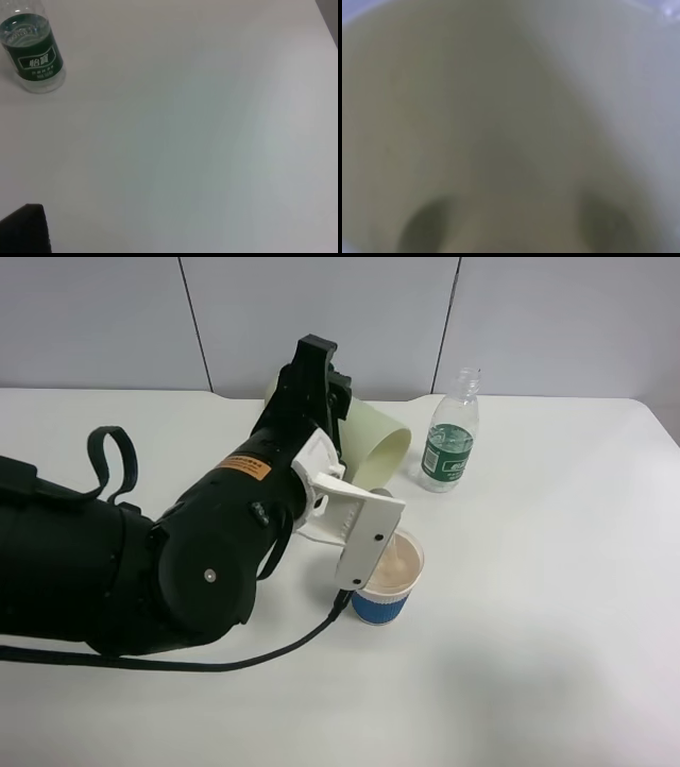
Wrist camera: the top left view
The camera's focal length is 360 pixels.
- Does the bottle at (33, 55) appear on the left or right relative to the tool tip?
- Left.
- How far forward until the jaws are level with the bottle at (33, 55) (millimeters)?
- 323 millimetres.
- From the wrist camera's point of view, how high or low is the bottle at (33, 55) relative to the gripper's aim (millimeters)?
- Up 11 millimetres.
